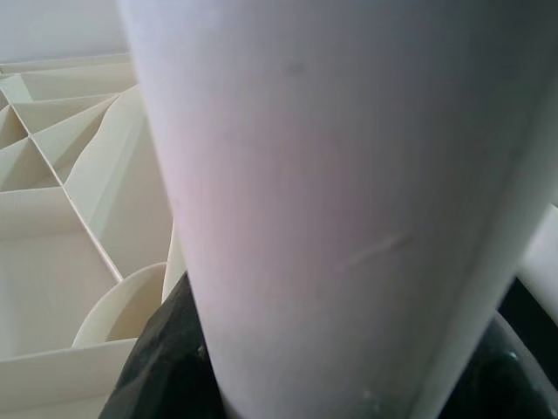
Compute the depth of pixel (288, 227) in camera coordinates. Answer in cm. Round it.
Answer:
Approx. 5 centimetres.
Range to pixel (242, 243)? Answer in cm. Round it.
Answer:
Approx. 6 centimetres.
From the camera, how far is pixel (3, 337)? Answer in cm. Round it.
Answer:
Approx. 17 centimetres.
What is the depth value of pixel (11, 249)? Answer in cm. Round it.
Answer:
Approx. 21 centimetres.
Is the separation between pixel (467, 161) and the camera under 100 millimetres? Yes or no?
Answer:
Yes.
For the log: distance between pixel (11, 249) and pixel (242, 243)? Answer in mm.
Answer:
Approx. 222 millimetres.
